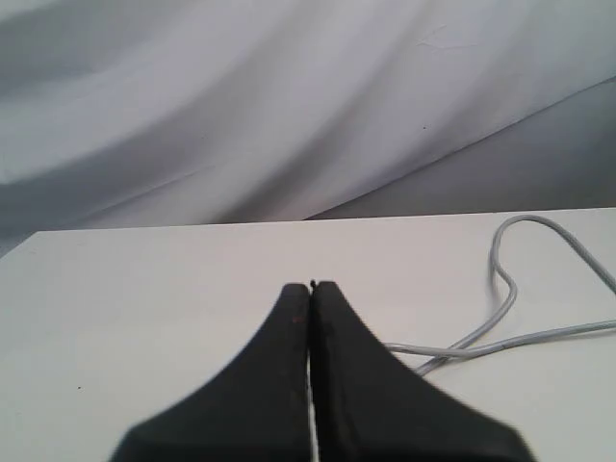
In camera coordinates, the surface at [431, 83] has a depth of 88.5 centimeters.
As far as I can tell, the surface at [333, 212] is 98.2 centimeters from the camera.
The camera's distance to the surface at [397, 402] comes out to 6.5 centimeters.
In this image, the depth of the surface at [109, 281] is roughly 60.1 centimeters.
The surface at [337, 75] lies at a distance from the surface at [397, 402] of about 85.3 centimeters.
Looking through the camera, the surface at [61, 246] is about 71.5 centimeters away.
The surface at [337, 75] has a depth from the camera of 87.2 centimeters.
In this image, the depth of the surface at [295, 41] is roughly 84.9 centimeters.
